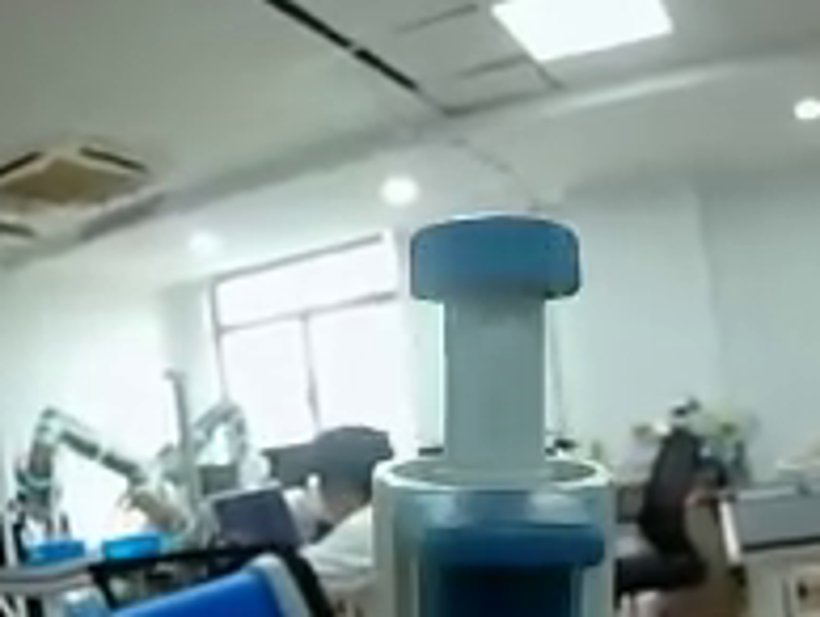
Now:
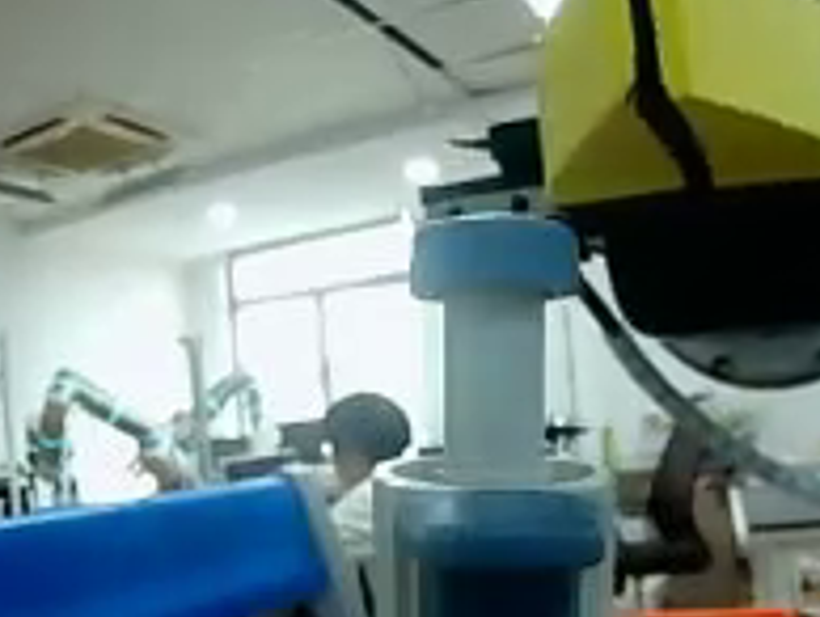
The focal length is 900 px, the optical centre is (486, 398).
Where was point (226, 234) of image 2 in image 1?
[208, 261]
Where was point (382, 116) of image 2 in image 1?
[358, 139]
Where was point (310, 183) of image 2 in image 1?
[290, 208]
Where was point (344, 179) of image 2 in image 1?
[323, 203]
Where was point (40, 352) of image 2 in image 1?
[27, 387]
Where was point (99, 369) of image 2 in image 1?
[86, 405]
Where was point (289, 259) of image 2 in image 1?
[273, 283]
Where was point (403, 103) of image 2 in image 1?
[379, 125]
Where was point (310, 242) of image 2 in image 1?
[294, 265]
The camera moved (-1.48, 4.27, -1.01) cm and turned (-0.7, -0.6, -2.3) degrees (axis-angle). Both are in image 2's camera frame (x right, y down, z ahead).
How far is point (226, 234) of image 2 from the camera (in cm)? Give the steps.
Same point in image 1: (208, 261)
Lens distortion: too large to triangulate
Depth ≈ 596.8 cm
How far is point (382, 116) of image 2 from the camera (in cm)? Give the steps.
Same point in image 1: (358, 139)
Lens distortion: too large to triangulate
Depth ≈ 444.7 cm
